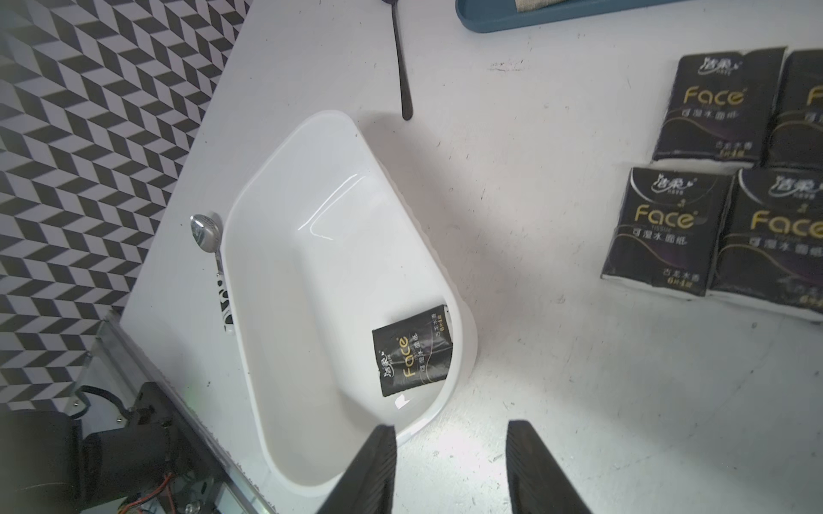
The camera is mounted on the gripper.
To get my fingers lined up with the zebra-handled spoon near (206,233), which way and how far do I move sideways?
Answer:
left 28.2cm
How far should I advance the hand so its fingertips are level with the zebra-handled spoon near (206,233)?
Answer:
27.3cm
